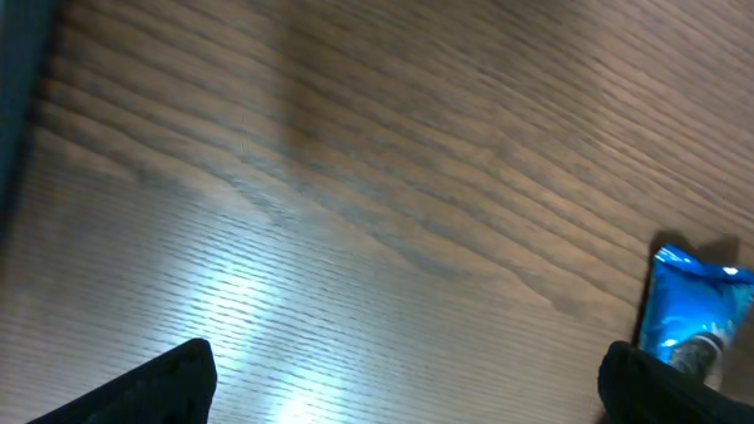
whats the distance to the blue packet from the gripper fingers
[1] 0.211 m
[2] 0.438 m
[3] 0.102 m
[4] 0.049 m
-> [1]
